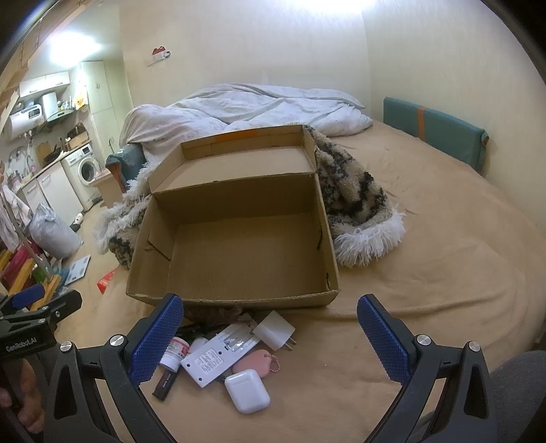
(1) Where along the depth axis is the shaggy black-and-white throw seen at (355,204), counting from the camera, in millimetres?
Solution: It's roughly 380 millimetres from the lens.
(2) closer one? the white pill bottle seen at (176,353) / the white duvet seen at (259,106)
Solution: It looks like the white pill bottle is nearer.
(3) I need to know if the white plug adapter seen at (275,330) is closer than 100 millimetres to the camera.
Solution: no
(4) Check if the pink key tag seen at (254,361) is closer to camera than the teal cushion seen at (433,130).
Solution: yes
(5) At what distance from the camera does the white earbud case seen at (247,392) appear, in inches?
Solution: That's 7 inches.
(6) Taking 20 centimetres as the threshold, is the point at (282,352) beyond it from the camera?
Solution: yes
